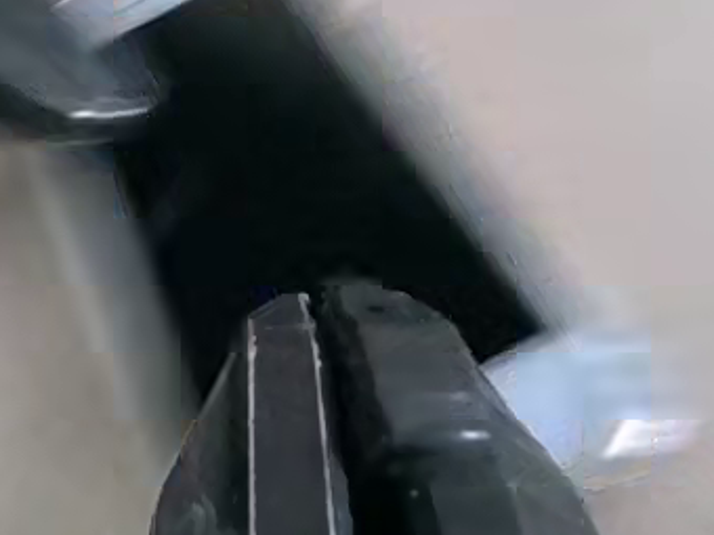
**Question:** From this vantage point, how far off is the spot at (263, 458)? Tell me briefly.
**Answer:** Seen from the camera, the spot at (263, 458) lies at a depth of 0.062 meters.

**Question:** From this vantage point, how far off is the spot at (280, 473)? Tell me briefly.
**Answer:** Seen from the camera, the spot at (280, 473) lies at a depth of 0.061 meters.

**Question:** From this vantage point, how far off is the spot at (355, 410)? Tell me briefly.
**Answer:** Seen from the camera, the spot at (355, 410) lies at a depth of 0.069 meters.

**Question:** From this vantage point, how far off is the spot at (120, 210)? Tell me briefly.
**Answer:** Seen from the camera, the spot at (120, 210) lies at a depth of 0.128 meters.

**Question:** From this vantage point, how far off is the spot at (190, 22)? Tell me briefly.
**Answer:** Seen from the camera, the spot at (190, 22) lies at a depth of 0.145 meters.

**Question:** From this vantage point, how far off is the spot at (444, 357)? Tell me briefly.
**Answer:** Seen from the camera, the spot at (444, 357) lies at a depth of 0.074 meters.

